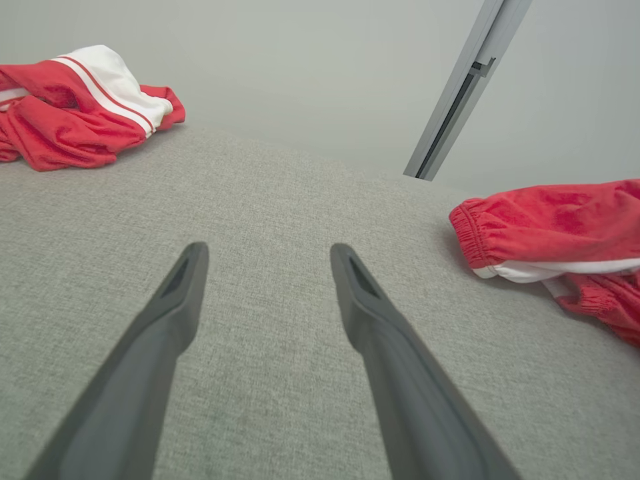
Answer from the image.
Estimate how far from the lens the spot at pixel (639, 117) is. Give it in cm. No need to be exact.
Around 67 centimeters
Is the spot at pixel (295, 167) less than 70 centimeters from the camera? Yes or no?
Yes
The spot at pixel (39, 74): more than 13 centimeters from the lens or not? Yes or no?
Yes
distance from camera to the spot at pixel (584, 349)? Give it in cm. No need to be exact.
Around 24 centimeters
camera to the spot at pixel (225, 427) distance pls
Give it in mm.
Around 142 millimeters
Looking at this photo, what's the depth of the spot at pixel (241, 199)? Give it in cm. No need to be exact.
Around 27 centimeters
